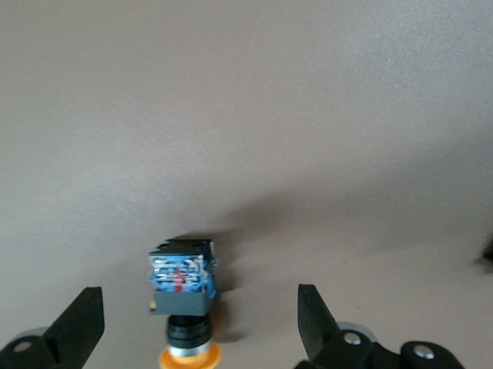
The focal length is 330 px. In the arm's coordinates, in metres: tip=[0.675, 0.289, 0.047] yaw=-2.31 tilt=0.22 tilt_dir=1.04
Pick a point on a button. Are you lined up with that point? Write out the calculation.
Button: at (183, 280)
Spot straight below the gripper: (224, 254)
Offset right in the image ~ -0.019 m
Offset up in the image ~ -0.008 m
Image right, in the arm's axes = (cos(yaw), sin(yaw)) = (cos(-2.31), sin(-2.31)) = (-0.674, -0.739)
Image up, in the arm's axes = (-sin(yaw), cos(yaw)) = (0.739, -0.674)
Move = offset right * image right + offset up * image up = -0.019 * (-0.674, -0.739) + (-0.008) * (0.739, -0.674) = (0.007, 0.019) m
New position = tip + move = (0.675, 0.289) + (0.007, 0.019) = (0.682, 0.308) m
Length of the move = sqrt(0.007**2 + 0.019**2) = 0.02025 m
Lined up (within 0.02 m)? 0.02025 >= 0.02, so no
